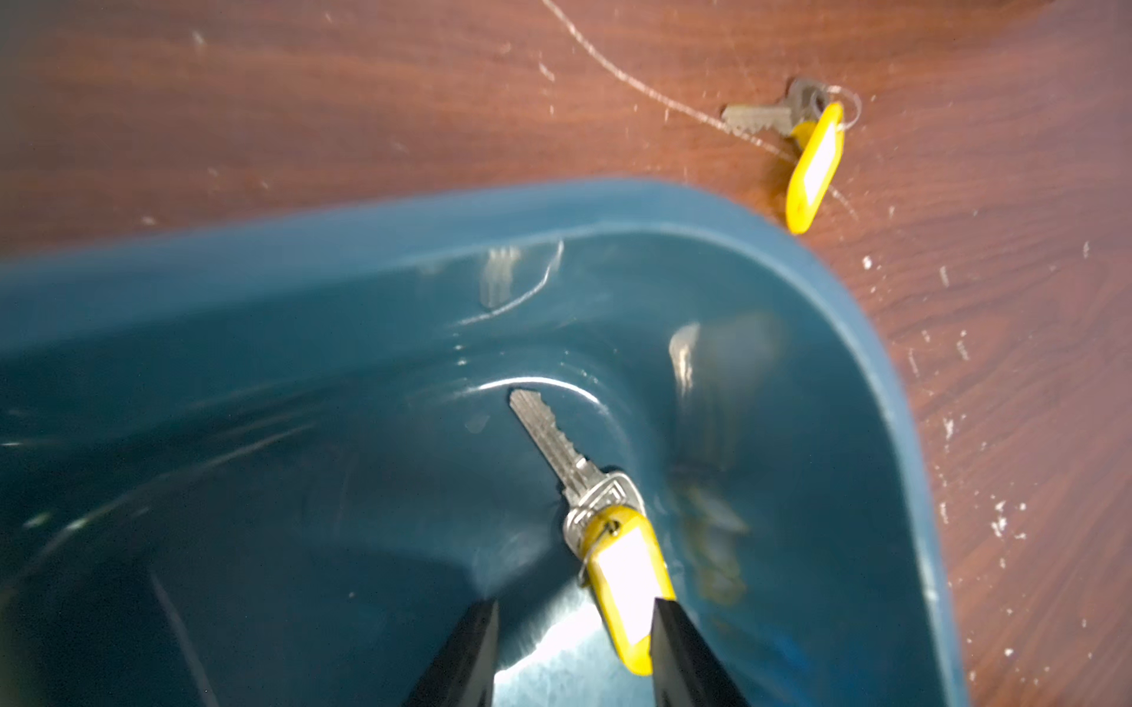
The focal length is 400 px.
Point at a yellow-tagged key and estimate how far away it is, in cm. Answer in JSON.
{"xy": [627, 568], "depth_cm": 10.7}
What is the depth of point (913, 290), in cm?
17.4
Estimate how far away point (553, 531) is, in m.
0.104
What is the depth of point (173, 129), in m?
0.077
